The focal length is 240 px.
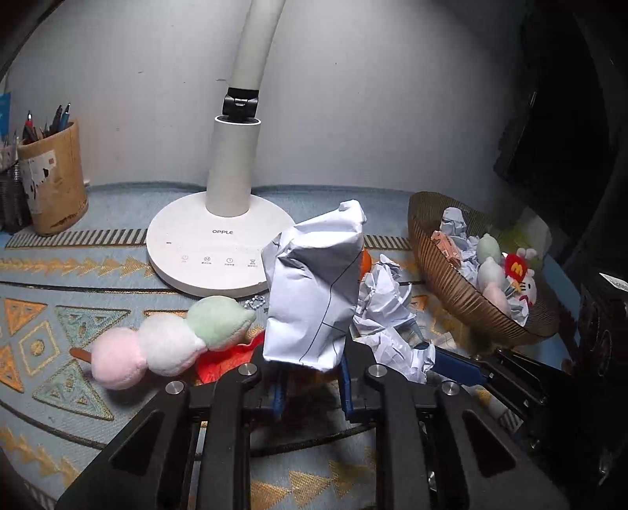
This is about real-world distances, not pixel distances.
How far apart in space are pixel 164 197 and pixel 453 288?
33.7cm

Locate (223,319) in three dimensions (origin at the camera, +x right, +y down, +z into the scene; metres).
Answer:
(-0.051, 0.033, 0.129)

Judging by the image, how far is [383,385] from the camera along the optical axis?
0.235 ft

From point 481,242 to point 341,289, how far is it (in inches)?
9.21

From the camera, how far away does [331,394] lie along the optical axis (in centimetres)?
14.9

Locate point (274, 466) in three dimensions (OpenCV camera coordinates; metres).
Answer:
(-0.022, 0.119, 0.103)

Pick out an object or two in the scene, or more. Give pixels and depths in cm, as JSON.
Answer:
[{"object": "crumpled paper sheet", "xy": [314, 290], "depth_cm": 7.5}, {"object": "white desk lamp", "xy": [219, 243], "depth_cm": 20.4}, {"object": "plain pale wall", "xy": [353, 98], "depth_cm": 25.1}]

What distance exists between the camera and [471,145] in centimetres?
33.2

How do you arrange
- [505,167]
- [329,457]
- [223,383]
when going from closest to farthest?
[223,383] → [329,457] → [505,167]

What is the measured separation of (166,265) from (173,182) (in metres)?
0.16

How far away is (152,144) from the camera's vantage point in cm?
22.2

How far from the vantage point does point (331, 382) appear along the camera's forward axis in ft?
0.51

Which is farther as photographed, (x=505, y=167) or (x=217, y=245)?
(x=505, y=167)

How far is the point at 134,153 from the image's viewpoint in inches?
8.62

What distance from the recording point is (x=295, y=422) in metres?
0.13

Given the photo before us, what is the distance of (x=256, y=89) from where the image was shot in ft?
0.55

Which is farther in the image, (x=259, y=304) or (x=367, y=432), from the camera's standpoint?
(x=259, y=304)

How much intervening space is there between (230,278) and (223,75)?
0.22 m
